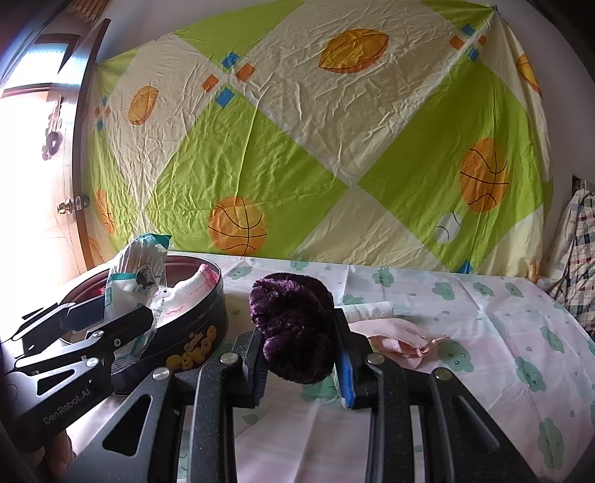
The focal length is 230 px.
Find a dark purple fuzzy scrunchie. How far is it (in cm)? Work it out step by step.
Pixel: (292, 307)
Edges: (260, 331), (333, 325)
Span in the image = √((333 − 260)² + (331 − 325)²) = 73 px
True span ≈ 3.2 cm
Depth = focal length × true span ÷ span in the image = 230 × 3.2 ÷ 73 = 10.1 cm
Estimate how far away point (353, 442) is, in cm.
13.2
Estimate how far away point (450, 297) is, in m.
0.330
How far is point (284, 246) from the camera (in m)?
0.508
